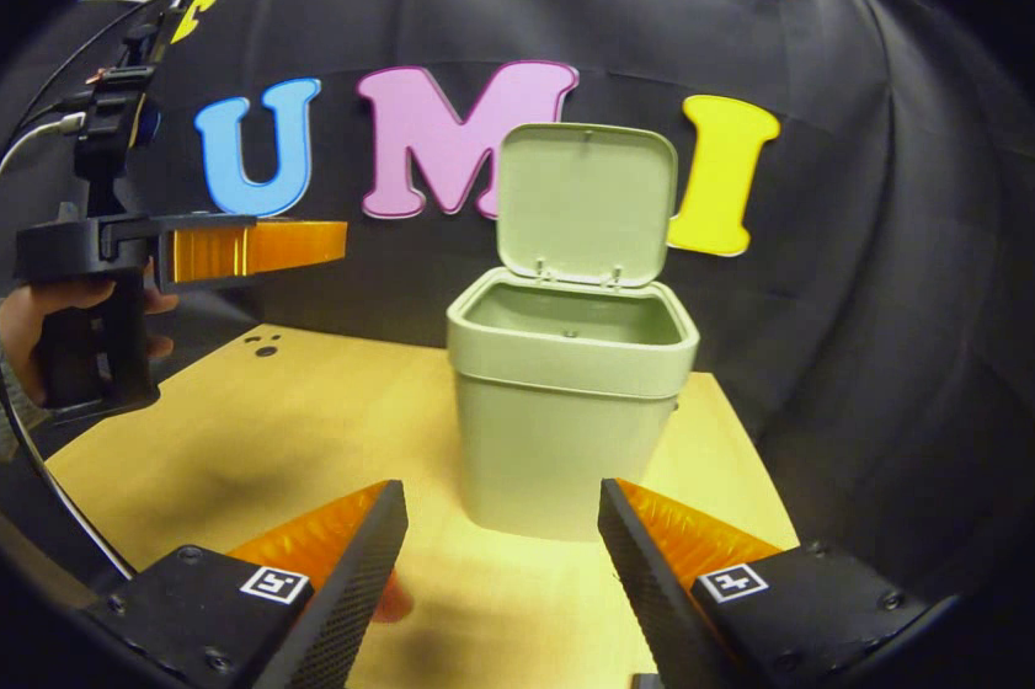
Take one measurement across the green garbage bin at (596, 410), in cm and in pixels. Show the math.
True size ≈ 19.7 cm
Opposite edges: (448, 332), (697, 332)
Size in pixels = 697 − 448 = 249 px
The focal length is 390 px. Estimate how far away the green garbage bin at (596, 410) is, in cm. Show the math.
Distance = focal length × true size / size in pixels = 390 × 19.7 / 249 = 30.9 cm
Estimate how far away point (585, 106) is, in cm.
49.7
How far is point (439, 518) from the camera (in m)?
0.42
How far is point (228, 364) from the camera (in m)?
0.72
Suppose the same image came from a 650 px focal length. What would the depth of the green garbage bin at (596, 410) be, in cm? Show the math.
Distance = focal length × true size / size in pixels = 650 × 19.7 / 249 = 51.4 cm
